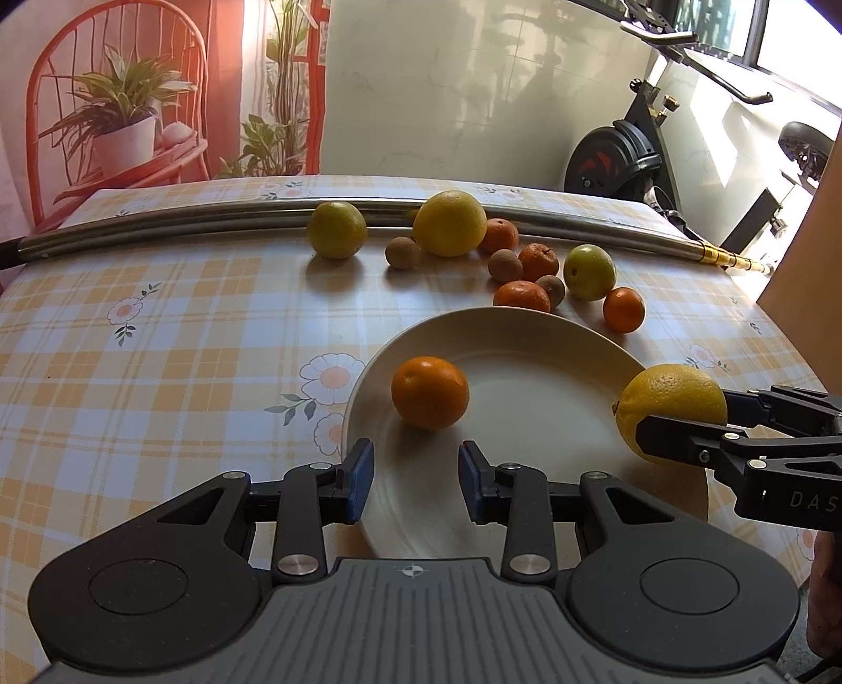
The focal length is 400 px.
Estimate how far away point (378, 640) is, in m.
0.044
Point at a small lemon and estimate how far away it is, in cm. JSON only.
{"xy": [671, 390], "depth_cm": 16.1}
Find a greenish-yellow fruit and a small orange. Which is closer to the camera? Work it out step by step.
Greenish-yellow fruit: pixel (337, 229), depth ≈ 28.4 cm
Small orange: pixel (428, 388), depth ≈ 17.6 cm
Depths: 17.6 < 28.4
Closer to the camera: small orange
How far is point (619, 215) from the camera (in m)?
0.498
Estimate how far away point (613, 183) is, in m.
1.076
